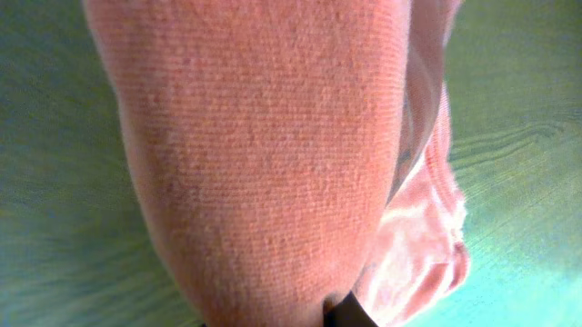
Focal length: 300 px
1. I'm trying to tell which is farther from the camera, the surface at (45, 68) or the surface at (538, 166).
A: the surface at (45, 68)
B: the surface at (538, 166)
B
2. Based on this photo, what's the distance between the surface at (451, 174) and the surface at (479, 256)?
A: 37.0 cm
B: 18.5 cm
C: 9.3 cm
D: 4.6 cm
C
3. The surface at (479, 256) is how far from the camera?
A: 10.3 cm
B: 14.5 cm
C: 28.6 cm
D: 20.3 cm
C
4. what is distance of the surface at (512, 181) to the camera
A: 17.0 cm
B: 33.0 cm
B
